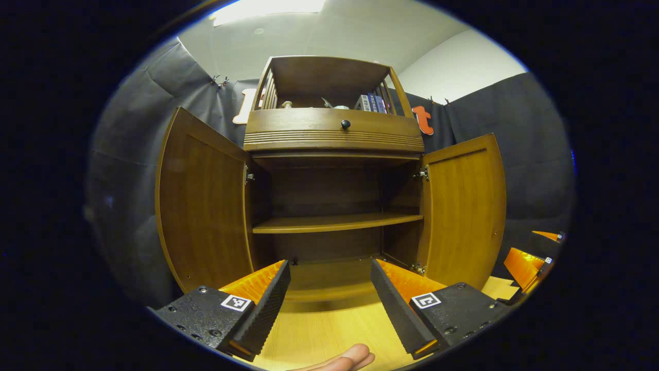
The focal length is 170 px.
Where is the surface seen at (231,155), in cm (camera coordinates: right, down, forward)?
(-22.0, -8.4, 31.9)

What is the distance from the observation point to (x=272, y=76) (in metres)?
0.561

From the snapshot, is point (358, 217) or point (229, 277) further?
point (358, 217)

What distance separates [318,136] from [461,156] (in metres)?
0.389

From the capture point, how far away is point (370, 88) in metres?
0.736

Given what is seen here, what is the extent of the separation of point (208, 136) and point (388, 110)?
75.7 cm

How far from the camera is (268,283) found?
0.094 m

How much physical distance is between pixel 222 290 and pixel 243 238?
330 mm

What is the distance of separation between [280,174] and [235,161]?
0.447 m

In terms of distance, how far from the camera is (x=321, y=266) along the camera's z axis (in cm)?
75.1

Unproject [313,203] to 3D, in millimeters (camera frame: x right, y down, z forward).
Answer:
(-79, 85, 805)

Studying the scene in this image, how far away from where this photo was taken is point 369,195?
0.835m

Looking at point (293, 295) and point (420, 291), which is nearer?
point (420, 291)

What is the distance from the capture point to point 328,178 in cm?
80.9

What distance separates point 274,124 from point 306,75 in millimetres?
472

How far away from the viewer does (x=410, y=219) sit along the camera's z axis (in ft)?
1.564

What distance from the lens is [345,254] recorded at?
0.819 m

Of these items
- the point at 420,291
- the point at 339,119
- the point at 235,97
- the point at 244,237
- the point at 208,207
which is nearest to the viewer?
the point at 420,291

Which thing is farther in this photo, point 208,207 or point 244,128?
point 244,128

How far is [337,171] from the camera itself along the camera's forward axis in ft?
2.671

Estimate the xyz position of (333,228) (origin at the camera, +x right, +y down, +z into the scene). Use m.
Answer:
(0.012, 0.122, 0.424)

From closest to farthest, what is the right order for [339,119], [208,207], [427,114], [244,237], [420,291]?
[420,291] → [208,207] → [244,237] → [339,119] → [427,114]

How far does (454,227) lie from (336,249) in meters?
0.610
